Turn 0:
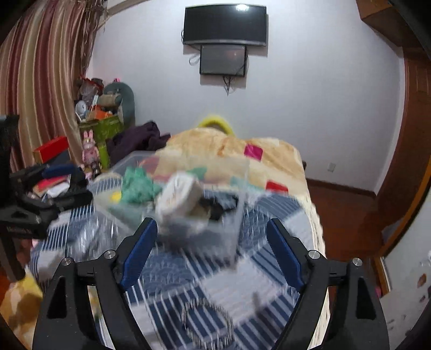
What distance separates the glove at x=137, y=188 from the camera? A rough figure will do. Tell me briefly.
27 cm, roughly.
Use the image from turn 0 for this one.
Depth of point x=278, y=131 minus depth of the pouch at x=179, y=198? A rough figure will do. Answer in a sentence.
Point x=278, y=131 is farther by 124 cm.
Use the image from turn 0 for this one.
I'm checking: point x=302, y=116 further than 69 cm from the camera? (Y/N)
Y.
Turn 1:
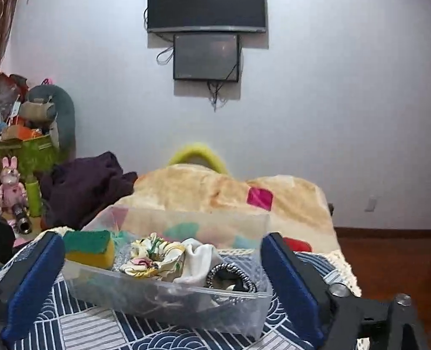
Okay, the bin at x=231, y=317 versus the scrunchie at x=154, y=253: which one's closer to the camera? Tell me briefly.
The bin, it seems.
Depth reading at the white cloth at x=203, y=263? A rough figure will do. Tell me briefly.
Depth: 26 cm.
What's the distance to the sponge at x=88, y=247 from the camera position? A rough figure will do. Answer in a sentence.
It's 27 cm away.
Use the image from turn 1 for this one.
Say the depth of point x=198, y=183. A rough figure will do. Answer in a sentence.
That's 88 cm.
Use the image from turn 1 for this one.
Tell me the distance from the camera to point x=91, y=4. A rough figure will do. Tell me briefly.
Roughly 141 cm from the viewpoint.
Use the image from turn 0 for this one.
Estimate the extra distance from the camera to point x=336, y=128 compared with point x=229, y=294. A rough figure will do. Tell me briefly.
107 cm.
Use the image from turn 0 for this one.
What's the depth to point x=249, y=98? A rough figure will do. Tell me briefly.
Somewhere near 134 cm.
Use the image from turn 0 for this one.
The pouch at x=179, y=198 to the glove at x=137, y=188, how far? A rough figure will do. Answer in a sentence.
I get 12 cm.
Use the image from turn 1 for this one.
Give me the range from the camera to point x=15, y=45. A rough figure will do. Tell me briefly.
Roughly 151 cm.
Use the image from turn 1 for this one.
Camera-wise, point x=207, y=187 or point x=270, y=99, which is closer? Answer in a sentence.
The closer one is point x=207, y=187.
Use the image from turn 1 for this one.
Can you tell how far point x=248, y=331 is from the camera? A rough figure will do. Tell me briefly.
Around 25 cm.
